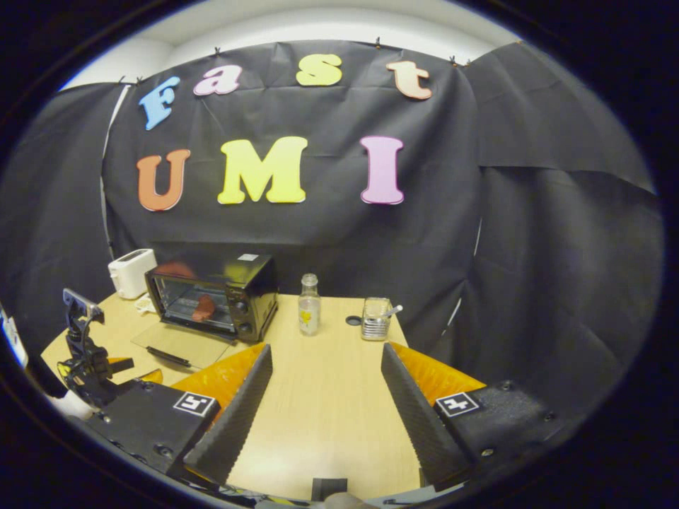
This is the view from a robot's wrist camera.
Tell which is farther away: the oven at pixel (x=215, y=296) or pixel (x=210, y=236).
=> pixel (x=210, y=236)
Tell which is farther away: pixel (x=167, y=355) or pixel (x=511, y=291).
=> pixel (x=511, y=291)
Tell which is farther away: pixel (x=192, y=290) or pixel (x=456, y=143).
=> pixel (x=456, y=143)
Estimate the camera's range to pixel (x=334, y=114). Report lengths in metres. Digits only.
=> 0.733
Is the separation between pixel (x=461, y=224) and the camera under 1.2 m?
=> yes
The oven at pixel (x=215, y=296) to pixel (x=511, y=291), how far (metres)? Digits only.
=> 0.998
